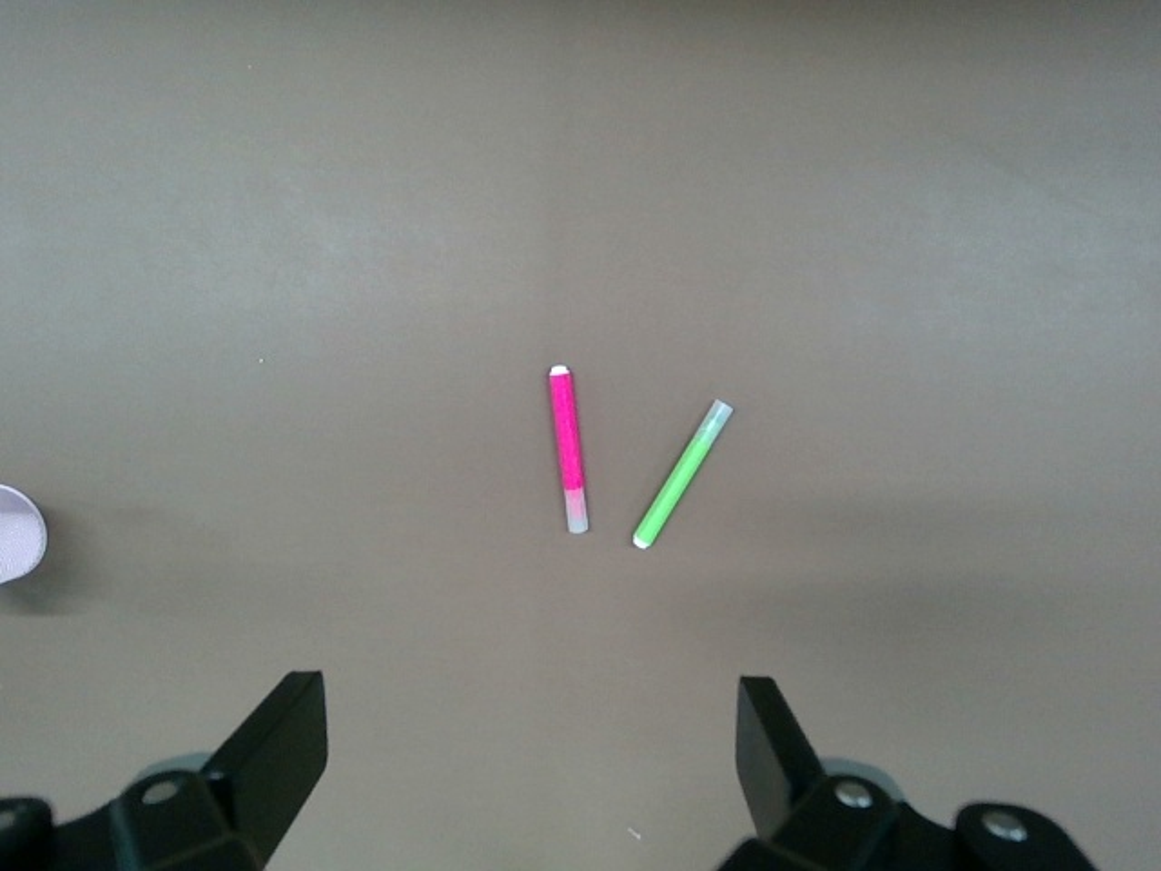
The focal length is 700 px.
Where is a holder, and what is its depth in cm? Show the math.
Location: (15, 538)
Edges: (24, 494), (24, 576)
Size in pixels = 576 - 494 = 82 px
True size ≈ 6.6 cm
Distance from the camera = focal length × true size / size in pixels = 700 × 6.6 / 82 = 56.3 cm
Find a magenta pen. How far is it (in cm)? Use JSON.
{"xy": [572, 452], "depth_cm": 55.0}
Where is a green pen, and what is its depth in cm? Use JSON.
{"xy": [681, 476], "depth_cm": 55.5}
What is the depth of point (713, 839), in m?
0.604
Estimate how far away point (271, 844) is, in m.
0.122
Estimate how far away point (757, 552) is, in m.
0.570
